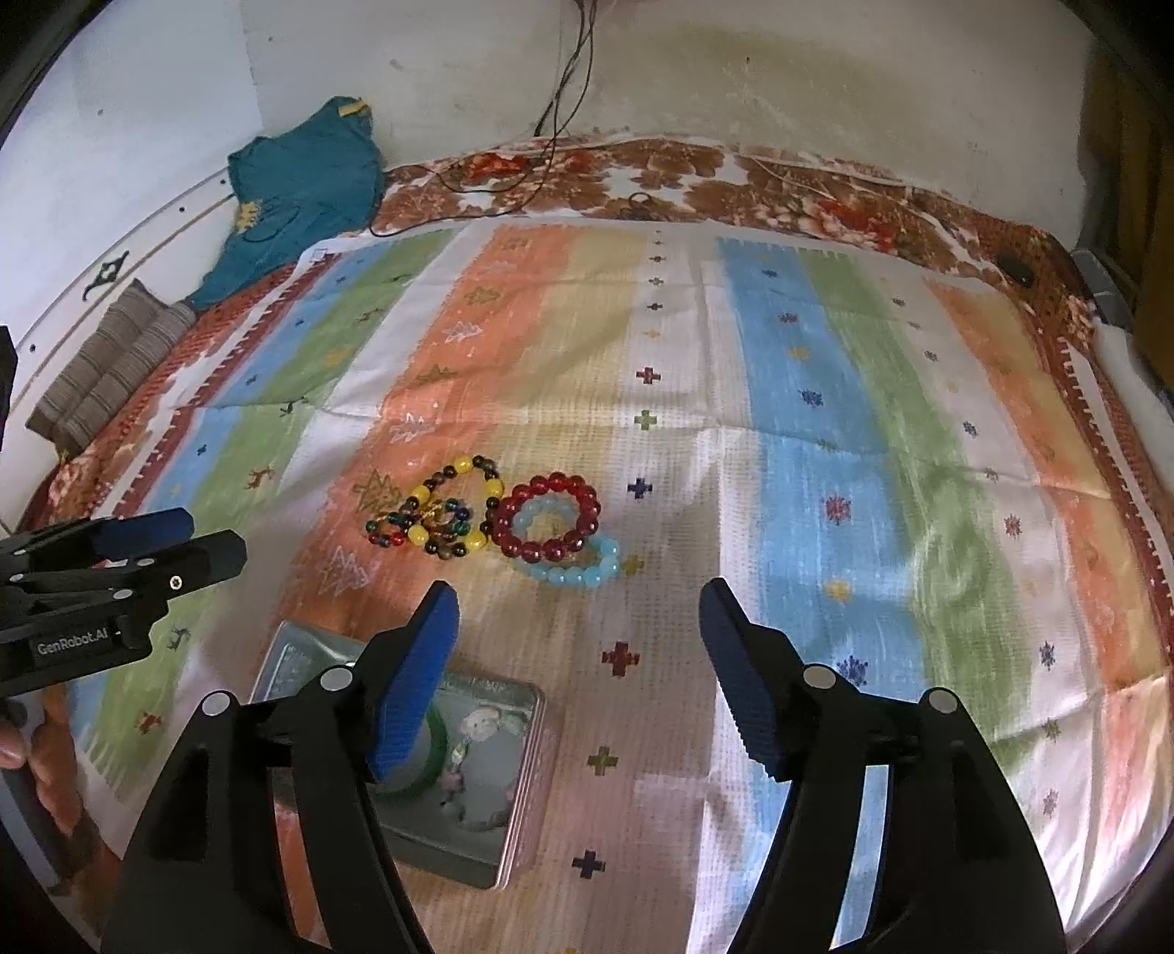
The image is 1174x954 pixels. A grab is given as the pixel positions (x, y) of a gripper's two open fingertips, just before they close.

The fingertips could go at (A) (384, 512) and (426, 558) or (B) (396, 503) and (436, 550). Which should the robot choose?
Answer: B

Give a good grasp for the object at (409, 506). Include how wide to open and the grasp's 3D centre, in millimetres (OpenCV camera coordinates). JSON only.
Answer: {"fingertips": [[401, 486], [430, 567]], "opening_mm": 73, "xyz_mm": [-114, 29, 284]}

